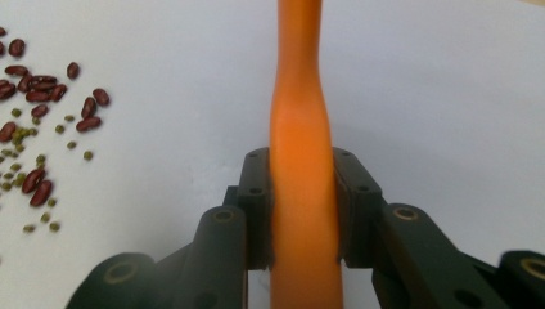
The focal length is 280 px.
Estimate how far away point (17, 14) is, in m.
0.231
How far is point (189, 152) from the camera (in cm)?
18.1
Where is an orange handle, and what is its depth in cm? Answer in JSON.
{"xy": [305, 272], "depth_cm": 7.1}
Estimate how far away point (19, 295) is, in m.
0.151
